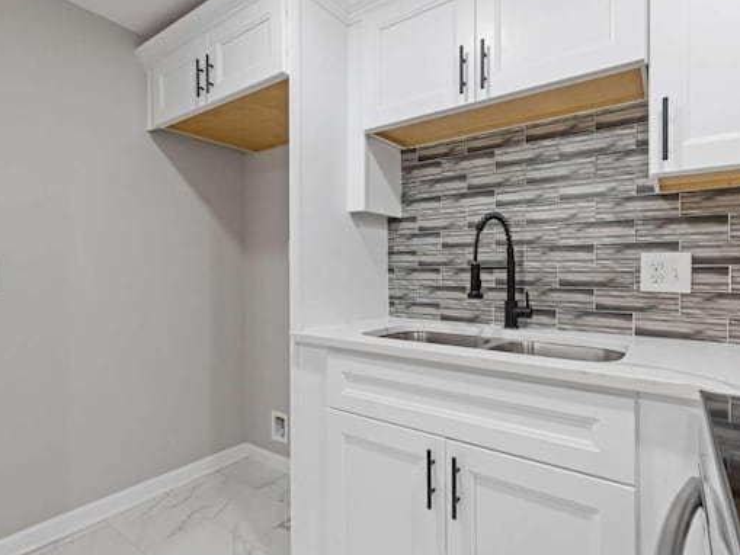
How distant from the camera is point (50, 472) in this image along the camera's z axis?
69.5 inches

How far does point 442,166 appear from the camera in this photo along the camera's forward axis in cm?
188

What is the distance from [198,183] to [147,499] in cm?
165

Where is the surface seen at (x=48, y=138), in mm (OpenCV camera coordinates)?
(-1366, -590, 1741)

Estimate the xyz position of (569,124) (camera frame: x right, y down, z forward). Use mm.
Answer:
(709, -551, 1596)

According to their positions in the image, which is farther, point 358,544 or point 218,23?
point 218,23

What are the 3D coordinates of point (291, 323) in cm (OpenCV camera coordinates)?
(-29, 17, 157)

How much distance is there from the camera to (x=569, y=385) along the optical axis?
41.0 inches

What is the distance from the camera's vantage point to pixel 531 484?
3.58ft

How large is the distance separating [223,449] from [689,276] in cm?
237

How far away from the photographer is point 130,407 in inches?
80.8

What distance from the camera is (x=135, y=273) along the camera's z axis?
2070 mm

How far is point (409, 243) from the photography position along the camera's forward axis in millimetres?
1978

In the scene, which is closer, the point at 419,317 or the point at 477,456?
the point at 477,456

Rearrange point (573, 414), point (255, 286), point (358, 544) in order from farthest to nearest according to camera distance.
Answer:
point (255, 286) → point (358, 544) → point (573, 414)

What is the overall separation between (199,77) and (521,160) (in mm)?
1391

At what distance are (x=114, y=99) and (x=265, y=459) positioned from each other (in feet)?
6.83

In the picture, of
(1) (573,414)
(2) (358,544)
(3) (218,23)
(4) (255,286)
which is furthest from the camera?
(4) (255,286)

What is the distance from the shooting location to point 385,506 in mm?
1332

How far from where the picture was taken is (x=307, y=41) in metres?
1.56

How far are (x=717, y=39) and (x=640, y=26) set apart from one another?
0.58ft

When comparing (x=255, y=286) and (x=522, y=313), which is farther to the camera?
(x=255, y=286)

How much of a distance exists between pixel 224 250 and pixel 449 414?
5.77 feet
